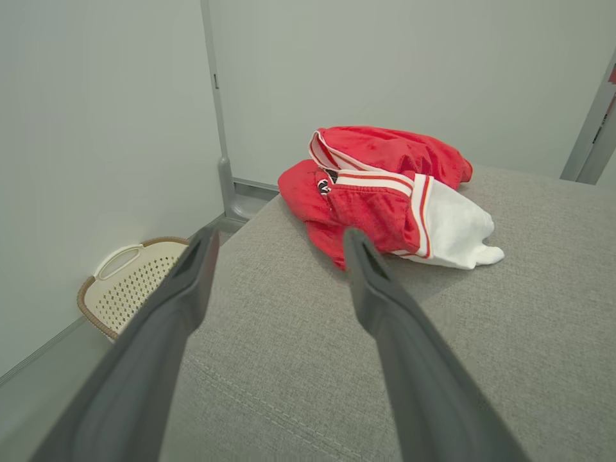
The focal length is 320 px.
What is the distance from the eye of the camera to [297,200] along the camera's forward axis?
1.149 feet

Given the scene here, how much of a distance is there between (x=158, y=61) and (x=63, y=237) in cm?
38.3

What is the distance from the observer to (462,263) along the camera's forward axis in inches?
11.58

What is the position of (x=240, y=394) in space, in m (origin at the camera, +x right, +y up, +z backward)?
(-0.049, -0.120, -0.228)

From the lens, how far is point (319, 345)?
25.2 cm

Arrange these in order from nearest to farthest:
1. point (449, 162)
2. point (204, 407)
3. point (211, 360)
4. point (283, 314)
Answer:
point (204, 407)
point (211, 360)
point (283, 314)
point (449, 162)

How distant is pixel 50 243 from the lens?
0.487m

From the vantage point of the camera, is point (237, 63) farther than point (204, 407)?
Yes

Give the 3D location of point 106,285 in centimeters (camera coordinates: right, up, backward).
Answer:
(-40.4, -11.1, -58.8)

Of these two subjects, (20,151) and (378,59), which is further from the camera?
(378,59)

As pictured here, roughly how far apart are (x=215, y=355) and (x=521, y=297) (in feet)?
0.847

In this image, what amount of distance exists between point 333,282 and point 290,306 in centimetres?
4.7

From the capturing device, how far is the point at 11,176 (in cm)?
41.1

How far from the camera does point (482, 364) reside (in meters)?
0.239

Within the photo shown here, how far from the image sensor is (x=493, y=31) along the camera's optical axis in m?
0.666

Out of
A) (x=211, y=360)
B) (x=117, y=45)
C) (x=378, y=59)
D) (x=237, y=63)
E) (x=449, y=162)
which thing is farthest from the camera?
(x=237, y=63)

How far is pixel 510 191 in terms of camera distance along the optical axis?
0.428m

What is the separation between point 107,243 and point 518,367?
65.2 centimetres

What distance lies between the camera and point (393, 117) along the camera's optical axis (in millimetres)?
825

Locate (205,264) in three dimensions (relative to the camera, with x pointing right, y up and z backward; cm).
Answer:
(-2.9, -0.9, -8.7)

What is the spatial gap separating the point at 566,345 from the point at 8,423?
2.391 ft

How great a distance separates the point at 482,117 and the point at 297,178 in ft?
1.919

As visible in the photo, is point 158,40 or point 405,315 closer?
point 405,315
